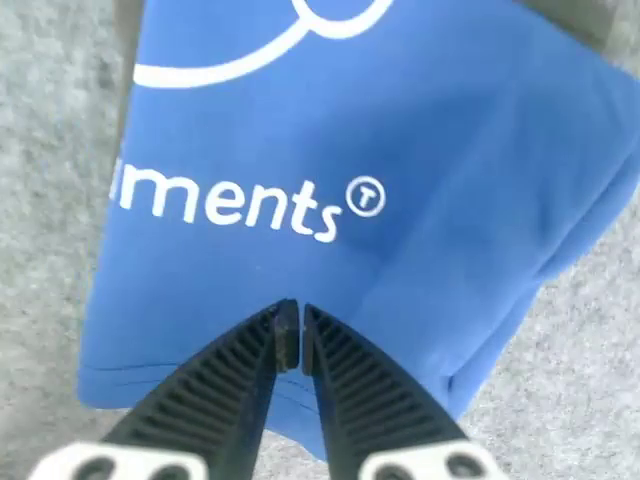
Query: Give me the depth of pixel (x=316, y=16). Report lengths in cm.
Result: 12.2 centimetres.
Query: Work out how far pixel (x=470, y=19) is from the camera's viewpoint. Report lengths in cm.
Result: About 12.9 centimetres from the camera.
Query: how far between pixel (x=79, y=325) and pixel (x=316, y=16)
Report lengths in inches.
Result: It comes to 6.6 inches.
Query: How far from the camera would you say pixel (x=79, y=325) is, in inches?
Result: The depth is 8.0 inches.
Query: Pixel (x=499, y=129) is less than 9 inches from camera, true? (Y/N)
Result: Y
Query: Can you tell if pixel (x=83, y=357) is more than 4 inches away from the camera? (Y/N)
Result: Y
